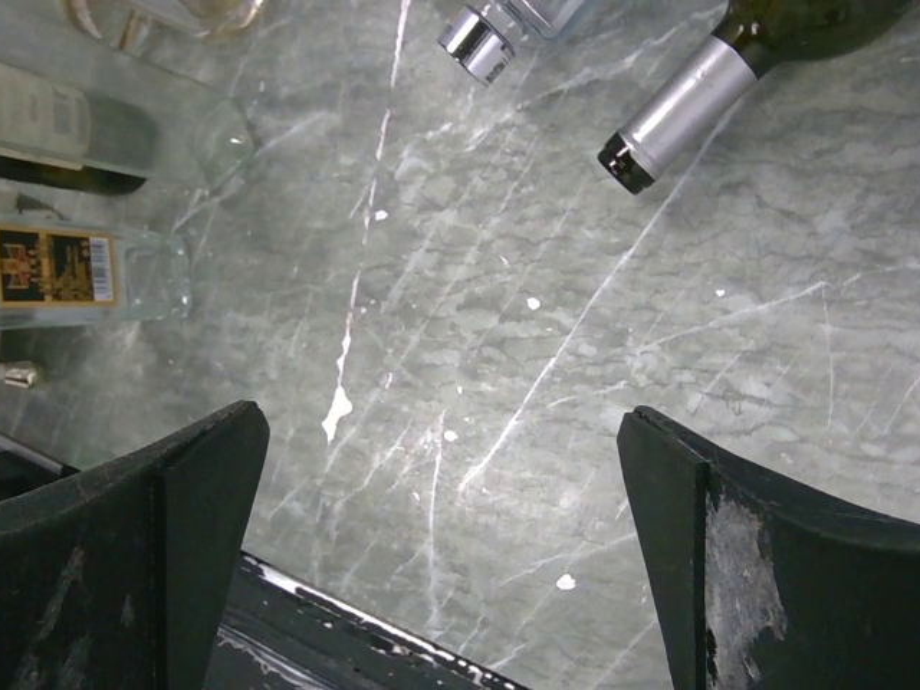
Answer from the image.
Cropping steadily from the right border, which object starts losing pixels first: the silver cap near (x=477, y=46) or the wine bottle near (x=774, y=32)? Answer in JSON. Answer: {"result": "the wine bottle"}
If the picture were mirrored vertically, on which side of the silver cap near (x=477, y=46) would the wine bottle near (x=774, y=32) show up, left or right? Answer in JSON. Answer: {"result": "right"}
